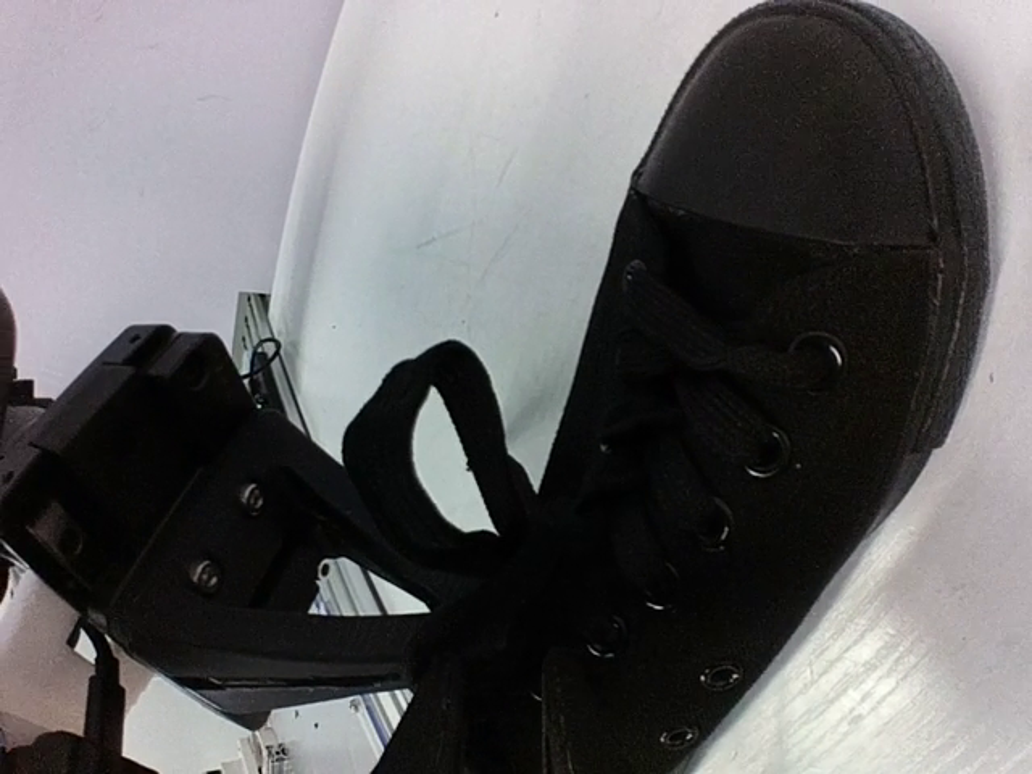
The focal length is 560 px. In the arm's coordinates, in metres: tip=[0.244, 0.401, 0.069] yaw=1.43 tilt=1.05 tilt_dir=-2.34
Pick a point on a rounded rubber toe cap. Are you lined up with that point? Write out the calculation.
Rounded rubber toe cap: at (807, 131)
Where the gripper would land if it went straight down: (516, 665)
Gap right in the picture: about 0.048 m
Gap up in the picture: about 0.093 m
Picture right, in the arm's axes = (cos(yaw), sin(yaw)) = (cos(1.43), sin(1.43)) = (0.140, 0.990)
Picture up, in the arm's axes = (-sin(yaw), cos(yaw)) = (-0.990, 0.140)
Move = gap right * picture right + gap up * picture up = 0.048 * (0.140, 0.990) + 0.093 * (-0.990, 0.140) = (-0.085, 0.061) m
Target = tip + move = (0.244, 0.401) + (-0.085, 0.061) = (0.159, 0.462) m
Length of the move = sqrt((-0.085)^2 + 0.061^2) = 0.105 m
Lined up (within 0.02 m)? 0.105 >= 0.02, so no
